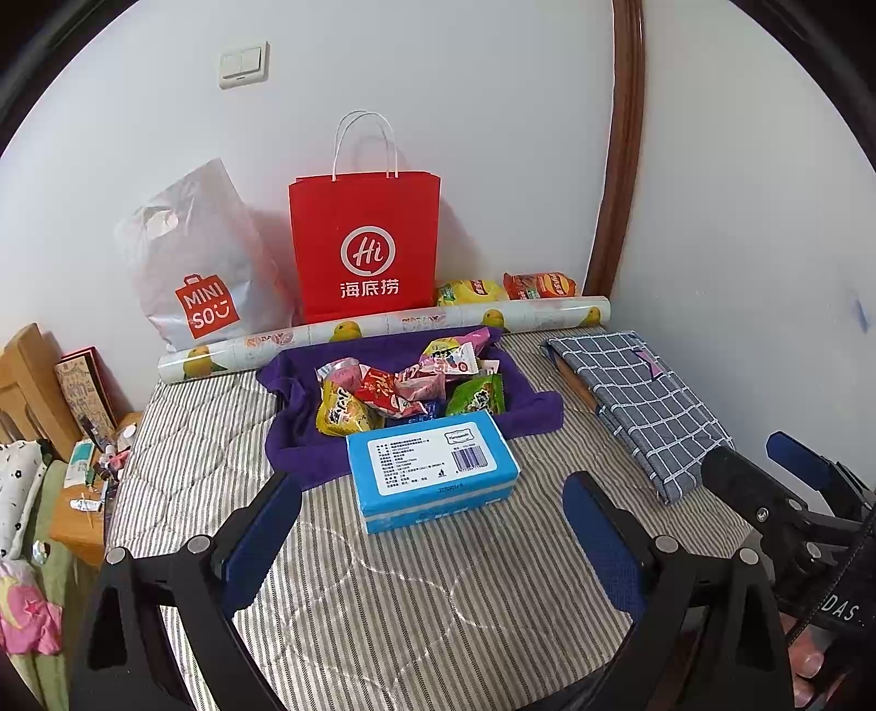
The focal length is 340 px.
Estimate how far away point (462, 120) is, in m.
0.49
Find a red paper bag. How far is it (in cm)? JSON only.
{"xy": [364, 246], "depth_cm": 48.2}
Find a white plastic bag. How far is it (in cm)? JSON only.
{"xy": [203, 274], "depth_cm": 38.7}
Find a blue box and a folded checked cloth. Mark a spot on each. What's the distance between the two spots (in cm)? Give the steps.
Blue box: pixel (433, 471), depth ≈ 30.6 cm
Folded checked cloth: pixel (641, 405), depth ≈ 44.3 cm
Gap across the image ≈ 32.1 cm
Depth gap = 44.3 - 30.6 = 13.7 cm
Distance = sqrt(gap across the image^2 + depth gap^2) = sqrt(32.1^2 + 13.7^2) = 34.9 cm
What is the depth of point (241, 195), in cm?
46.4
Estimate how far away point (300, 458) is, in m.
0.33
